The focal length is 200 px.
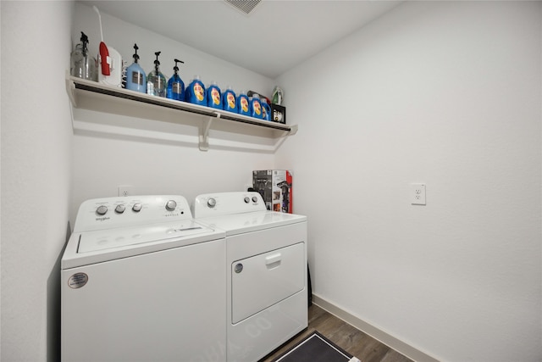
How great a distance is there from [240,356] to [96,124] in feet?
5.89

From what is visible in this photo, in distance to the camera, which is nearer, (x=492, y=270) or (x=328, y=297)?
(x=492, y=270)

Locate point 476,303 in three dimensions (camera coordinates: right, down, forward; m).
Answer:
(1.13, 0.67, 1.12)

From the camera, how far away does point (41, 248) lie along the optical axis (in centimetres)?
64

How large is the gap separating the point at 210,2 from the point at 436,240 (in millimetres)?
2120

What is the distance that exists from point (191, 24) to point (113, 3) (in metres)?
0.50

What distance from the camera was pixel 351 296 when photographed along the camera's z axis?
1678 millimetres

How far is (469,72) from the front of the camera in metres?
1.13

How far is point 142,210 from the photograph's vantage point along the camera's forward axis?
131 centimetres

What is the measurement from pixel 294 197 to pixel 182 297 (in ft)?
4.70

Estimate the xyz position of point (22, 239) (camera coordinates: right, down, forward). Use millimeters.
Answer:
(-593, 139, 486)

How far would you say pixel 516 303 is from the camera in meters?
1.01

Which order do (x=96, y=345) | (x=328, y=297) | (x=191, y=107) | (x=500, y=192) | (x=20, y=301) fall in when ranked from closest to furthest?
(x=20, y=301) < (x=96, y=345) < (x=500, y=192) < (x=191, y=107) < (x=328, y=297)

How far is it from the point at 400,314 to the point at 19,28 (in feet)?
7.04

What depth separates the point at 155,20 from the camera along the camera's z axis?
5.07 ft

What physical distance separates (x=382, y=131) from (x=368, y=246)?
870mm

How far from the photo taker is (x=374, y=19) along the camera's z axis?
1.53 meters

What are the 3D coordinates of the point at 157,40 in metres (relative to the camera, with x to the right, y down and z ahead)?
(-0.94, -1.16, 1.68)

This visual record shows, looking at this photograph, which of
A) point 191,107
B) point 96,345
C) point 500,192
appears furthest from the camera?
point 191,107

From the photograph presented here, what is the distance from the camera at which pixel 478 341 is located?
3.61 feet

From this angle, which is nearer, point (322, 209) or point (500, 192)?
point (500, 192)

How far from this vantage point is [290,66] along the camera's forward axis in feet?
7.16

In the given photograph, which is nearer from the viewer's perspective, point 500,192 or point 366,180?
point 500,192
